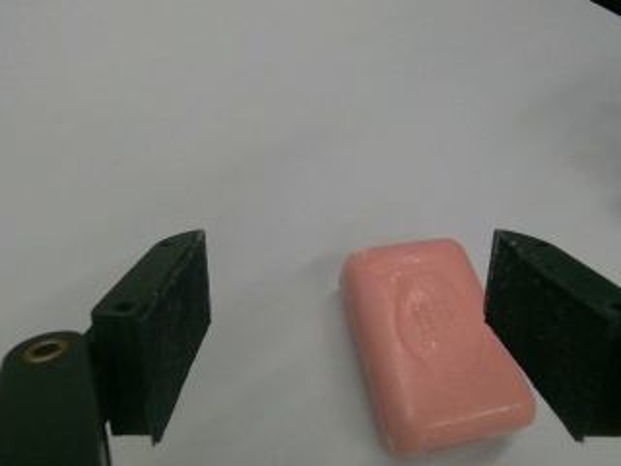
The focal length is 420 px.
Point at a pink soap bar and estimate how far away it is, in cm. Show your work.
Position in the image: (453, 399)
Edges: (411, 242), (463, 442)
Apparent size = sqrt((463 - 411)^2 + (442 - 242)^2) = 207 px
Actual size: about 7.6 cm
Depth = focal length * actual size / apparent size = 420 * 7.6 / 207 = 15.4 cm
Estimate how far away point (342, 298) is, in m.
0.190
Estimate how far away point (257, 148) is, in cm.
23.8
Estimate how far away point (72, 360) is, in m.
0.063
